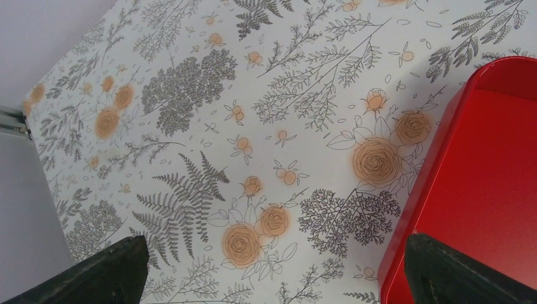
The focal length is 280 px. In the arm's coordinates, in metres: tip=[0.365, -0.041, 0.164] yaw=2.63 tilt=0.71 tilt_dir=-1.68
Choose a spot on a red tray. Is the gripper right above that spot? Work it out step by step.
Red tray: pixel (470, 206)
Where the gripper would land: (332, 225)
Error right in the image ≈ 0.105 m
Error up in the image ≈ 0.014 m
Image right, in the arm's axes = (cos(yaw), sin(yaw)) = (cos(2.63), sin(2.63)) = (-0.872, 0.490)
Image up, in the arm's axes = (-sin(yaw), cos(yaw)) = (-0.490, -0.872)
Move = error right × image right + error up × image up = 0.105 × (-0.872, 0.490) + 0.014 × (-0.490, -0.872) = (-0.098, 0.039) m
Goal = tip + move = (0.365, -0.041) + (-0.098, 0.039) = (0.267, -0.002) m
Distance to move = √((-0.098)² + 0.039²) = 0.105 m
Lined up (within 0.02 m)? 0.105 ≥ 0.02, so no
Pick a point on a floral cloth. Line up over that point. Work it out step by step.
Floral cloth: pixel (233, 117)
Where the gripper would land: (332, 225)
Error right in the image ≈ -0.096 m
Error up in the image ≈ 0.109 m
Image right, in the arm's axes = (cos(yaw), sin(yaw)) = (cos(2.63), sin(2.63)) = (-0.872, 0.490)
Image up, in the arm's axes = (-sin(yaw), cos(yaw)) = (-0.490, -0.872)
Move = error right × image right + error up × image up = -0.096 × (-0.872, 0.490) + 0.109 × (-0.490, -0.872) = (0.030, -0.142) m
Goal = tip + move = (0.365, -0.041) + (0.030, -0.142) = (0.395, -0.183) m
Distance to move = √(0.030² + (-0.142)²) = 0.145 m
Lined up before the move (within 0.02 m)? 0.145 ≥ 0.02, so no
